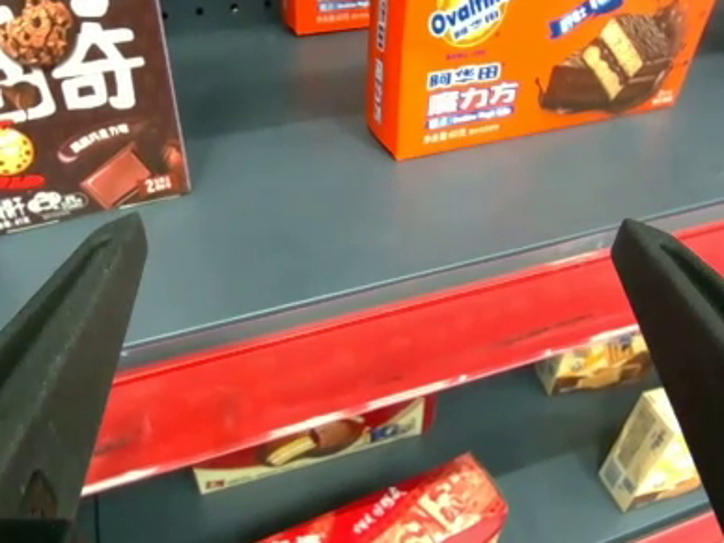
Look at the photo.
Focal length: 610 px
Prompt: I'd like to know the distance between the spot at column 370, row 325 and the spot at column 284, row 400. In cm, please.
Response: 4.4

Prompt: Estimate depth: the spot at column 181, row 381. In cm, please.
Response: 21.7

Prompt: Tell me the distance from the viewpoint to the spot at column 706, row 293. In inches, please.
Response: 3.9

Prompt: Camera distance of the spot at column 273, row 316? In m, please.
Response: 0.229

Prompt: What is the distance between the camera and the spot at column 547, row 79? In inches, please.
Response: 12.4

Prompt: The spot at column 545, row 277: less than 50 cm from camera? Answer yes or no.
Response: yes

